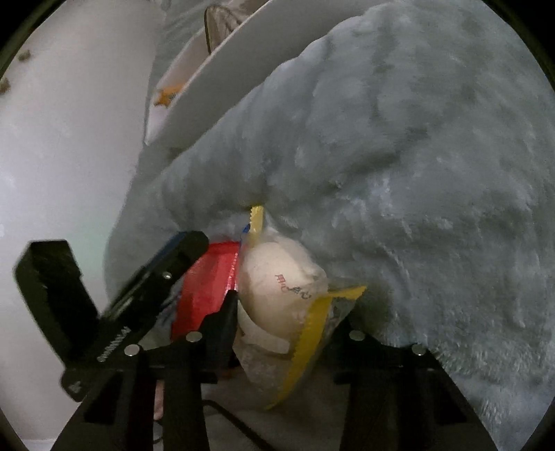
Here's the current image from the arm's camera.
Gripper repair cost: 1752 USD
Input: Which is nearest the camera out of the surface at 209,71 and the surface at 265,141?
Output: The surface at 265,141.
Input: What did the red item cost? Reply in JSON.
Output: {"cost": null, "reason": "can't tell from the photo"}
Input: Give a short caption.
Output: Gripper over a wrapped item on grey fabric
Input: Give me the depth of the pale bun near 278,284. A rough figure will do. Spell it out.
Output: Ninety-nine millimetres.
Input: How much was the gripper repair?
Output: The gripper repair cost 1752 USD.
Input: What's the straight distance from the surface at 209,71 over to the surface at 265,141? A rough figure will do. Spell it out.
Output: Ninety-five millimetres.
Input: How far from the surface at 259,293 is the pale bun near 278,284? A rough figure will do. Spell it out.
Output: Eleven millimetres.
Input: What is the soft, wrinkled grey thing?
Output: It is a grey piece of fabric, like a blanket.
